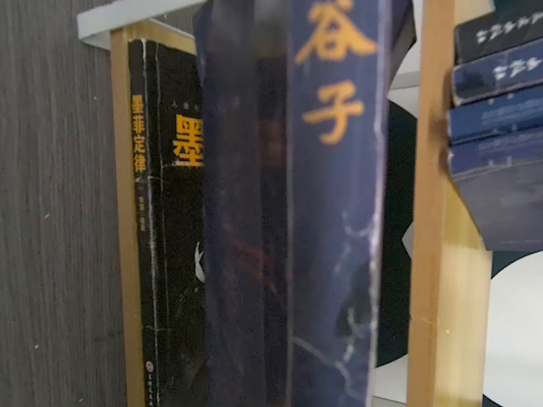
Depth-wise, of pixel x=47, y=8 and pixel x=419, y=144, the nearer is pixel x=419, y=144.
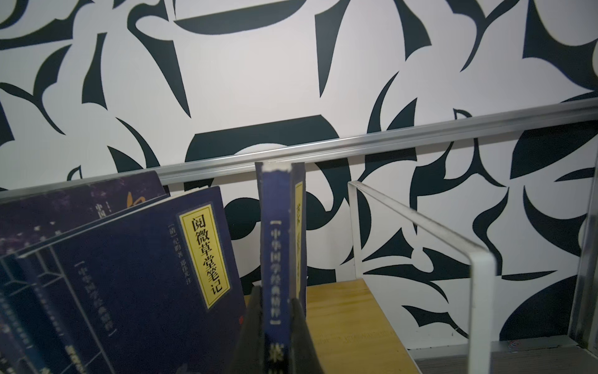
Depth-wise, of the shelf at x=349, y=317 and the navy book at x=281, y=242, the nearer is the navy book.
